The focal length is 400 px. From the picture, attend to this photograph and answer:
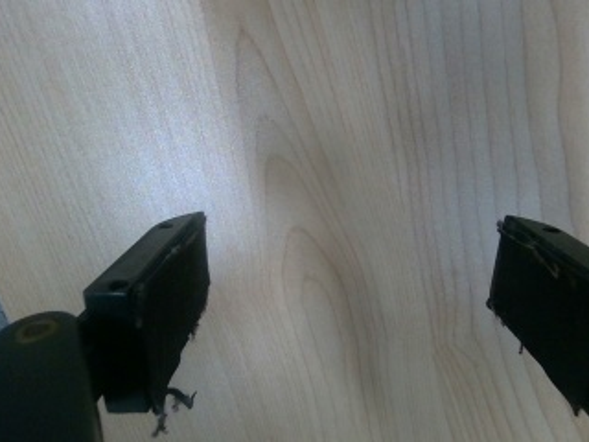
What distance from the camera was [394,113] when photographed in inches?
5.96

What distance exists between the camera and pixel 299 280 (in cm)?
16.7

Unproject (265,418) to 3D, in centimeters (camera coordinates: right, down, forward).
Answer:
(-1.3, 9.1, 18.3)

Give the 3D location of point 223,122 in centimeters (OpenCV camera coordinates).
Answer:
(-2.7, -3.7, 15.2)

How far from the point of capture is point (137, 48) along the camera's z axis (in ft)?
0.481

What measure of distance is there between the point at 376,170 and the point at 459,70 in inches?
1.89

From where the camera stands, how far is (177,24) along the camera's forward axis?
145 millimetres

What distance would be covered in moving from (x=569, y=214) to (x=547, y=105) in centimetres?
4.6

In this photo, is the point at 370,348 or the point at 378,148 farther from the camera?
the point at 370,348

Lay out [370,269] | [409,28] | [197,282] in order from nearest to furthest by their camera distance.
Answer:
[197,282] < [409,28] < [370,269]

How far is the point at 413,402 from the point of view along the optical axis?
0.595ft

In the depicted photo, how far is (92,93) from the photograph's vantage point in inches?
5.91

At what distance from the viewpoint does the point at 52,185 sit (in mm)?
158

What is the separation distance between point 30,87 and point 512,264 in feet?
0.557

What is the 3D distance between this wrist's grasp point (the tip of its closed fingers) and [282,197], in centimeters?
5.3

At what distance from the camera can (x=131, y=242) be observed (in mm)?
163

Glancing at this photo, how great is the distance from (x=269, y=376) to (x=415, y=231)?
9.0 cm

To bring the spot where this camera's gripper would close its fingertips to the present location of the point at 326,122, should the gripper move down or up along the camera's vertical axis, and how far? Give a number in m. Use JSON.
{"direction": "up", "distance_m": 0.044}

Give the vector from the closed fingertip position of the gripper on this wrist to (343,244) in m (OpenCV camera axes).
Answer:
(0.007, 0.003, 0.052)

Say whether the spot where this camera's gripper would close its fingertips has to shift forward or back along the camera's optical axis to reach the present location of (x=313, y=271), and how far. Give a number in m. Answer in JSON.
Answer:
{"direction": "forward", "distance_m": 0.054}

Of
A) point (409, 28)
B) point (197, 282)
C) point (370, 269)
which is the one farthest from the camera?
point (370, 269)

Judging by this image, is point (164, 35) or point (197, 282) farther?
point (164, 35)

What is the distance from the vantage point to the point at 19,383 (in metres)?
0.055

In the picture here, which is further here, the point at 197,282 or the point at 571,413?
the point at 571,413

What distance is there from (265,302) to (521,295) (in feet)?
0.343

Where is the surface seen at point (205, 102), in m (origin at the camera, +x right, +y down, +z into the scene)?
(-0.033, -0.044, 0.151)
